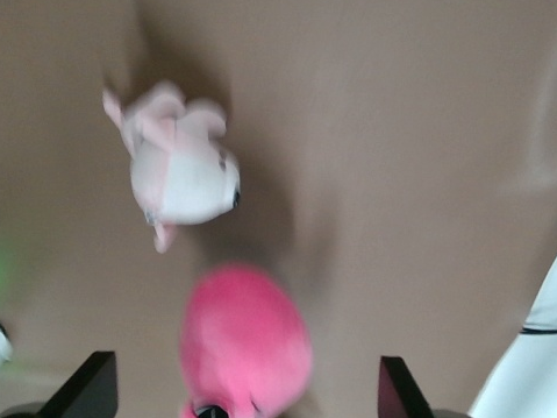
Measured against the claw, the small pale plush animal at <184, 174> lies left.
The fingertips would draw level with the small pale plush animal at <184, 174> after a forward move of three hundred six millimetres.
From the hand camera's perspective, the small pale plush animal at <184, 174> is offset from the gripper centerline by seventy-six millimetres up.
